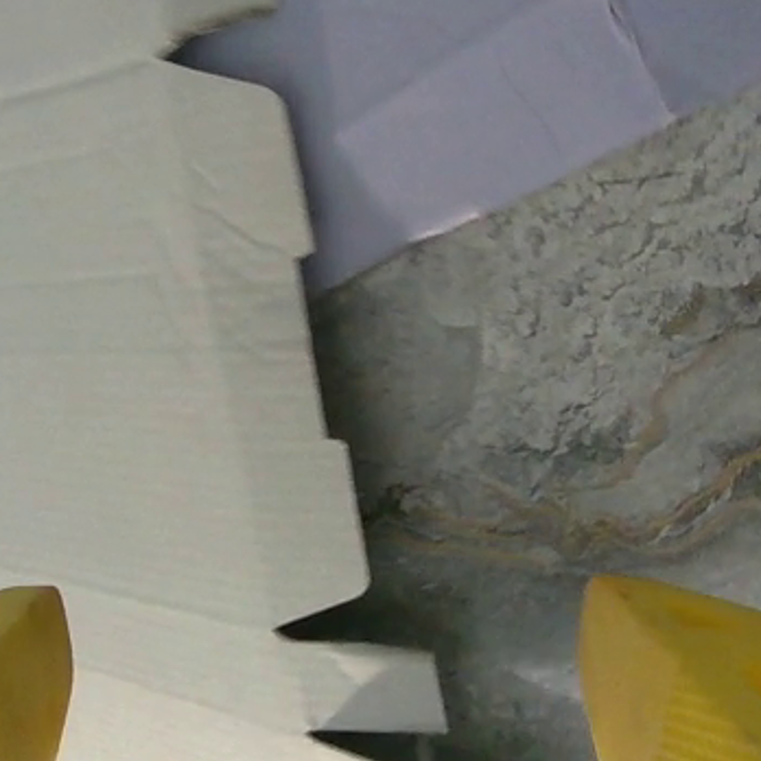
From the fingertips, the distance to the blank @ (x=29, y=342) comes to 6 in.
